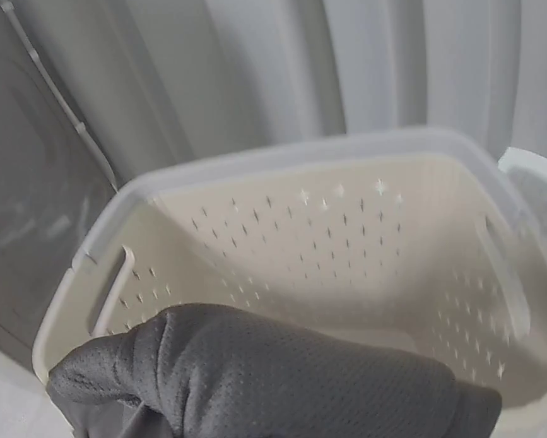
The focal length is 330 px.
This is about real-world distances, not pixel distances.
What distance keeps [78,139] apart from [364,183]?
493 millimetres

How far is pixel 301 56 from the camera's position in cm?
56.7

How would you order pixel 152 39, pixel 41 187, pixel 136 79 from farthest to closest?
pixel 136 79 > pixel 152 39 > pixel 41 187

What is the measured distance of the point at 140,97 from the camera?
0.647 metres

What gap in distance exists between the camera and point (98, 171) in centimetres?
56.5

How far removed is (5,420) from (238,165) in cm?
76.1

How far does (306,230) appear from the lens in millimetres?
379

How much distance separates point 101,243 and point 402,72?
0.580 metres

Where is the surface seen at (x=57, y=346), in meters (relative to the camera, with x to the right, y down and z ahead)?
(-0.183, 0.116, 0.233)

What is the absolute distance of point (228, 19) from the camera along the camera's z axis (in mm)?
567

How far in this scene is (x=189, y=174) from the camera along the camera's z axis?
1.149 feet

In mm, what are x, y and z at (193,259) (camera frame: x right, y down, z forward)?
(-107, 55, 433)

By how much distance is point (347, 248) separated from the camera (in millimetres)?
386

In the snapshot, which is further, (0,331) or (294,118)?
(294,118)

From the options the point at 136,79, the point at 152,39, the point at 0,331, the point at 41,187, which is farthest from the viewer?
the point at 136,79

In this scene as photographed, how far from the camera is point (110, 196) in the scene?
0.592m

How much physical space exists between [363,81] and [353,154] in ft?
1.250

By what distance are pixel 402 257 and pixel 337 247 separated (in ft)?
0.246

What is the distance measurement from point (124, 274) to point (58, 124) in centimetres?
33.1

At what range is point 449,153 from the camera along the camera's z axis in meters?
0.284

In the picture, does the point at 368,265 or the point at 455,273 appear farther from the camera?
the point at 368,265

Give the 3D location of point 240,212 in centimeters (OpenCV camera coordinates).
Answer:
(-3.7, -0.8, 37.2)

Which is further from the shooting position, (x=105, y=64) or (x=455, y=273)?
(x=105, y=64)
